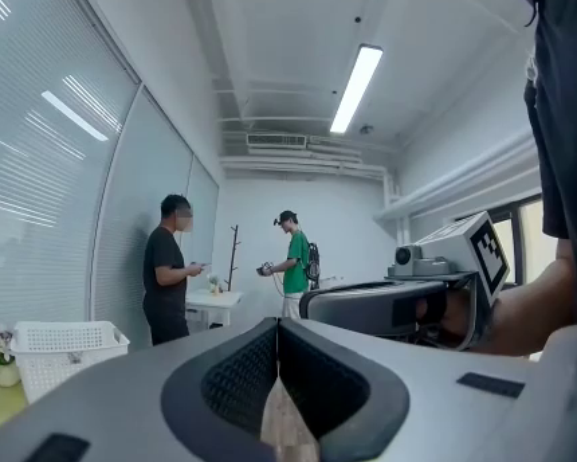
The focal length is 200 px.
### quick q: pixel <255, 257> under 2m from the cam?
No.

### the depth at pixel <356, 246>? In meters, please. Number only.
3.4

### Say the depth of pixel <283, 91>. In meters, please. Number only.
2.3

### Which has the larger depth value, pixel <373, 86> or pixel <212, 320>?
pixel <212, 320>

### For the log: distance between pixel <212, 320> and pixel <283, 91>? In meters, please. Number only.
3.5

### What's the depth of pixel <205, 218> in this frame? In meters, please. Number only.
2.7

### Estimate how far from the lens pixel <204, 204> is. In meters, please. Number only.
2.6

